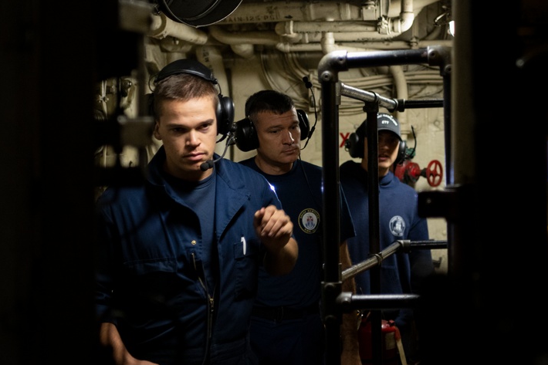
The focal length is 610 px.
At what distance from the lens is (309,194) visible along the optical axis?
117 inches

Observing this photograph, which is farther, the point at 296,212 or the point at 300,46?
the point at 300,46

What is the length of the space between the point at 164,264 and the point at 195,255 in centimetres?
10

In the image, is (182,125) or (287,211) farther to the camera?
(287,211)

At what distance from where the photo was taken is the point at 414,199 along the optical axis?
364 centimetres

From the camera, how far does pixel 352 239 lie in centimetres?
336

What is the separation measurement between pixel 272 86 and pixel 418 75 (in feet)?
4.18

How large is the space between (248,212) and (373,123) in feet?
1.91

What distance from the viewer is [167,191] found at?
2.01m

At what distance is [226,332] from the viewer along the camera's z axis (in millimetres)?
1959

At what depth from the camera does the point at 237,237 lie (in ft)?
6.80

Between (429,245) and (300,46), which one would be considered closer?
(429,245)

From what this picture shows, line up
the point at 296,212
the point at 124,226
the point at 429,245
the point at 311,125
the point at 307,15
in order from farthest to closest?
the point at 311,125 > the point at 307,15 > the point at 296,212 > the point at 429,245 > the point at 124,226

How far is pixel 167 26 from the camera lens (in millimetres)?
4129

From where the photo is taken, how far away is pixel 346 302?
1.53 meters

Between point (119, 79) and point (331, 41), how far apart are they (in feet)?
12.9

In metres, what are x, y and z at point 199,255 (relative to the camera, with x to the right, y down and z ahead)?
(-0.24, 0.23, 1.96)

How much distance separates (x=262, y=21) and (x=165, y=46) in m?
0.80

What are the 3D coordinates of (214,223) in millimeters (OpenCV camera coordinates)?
(-200, 137, 2038)

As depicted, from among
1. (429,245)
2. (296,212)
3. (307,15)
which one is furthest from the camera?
(307,15)

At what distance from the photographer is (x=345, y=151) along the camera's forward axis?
5.33 m

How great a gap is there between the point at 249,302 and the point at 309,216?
2.84 ft

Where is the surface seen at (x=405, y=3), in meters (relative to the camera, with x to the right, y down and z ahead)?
(0.93, -1.27, 4.28)
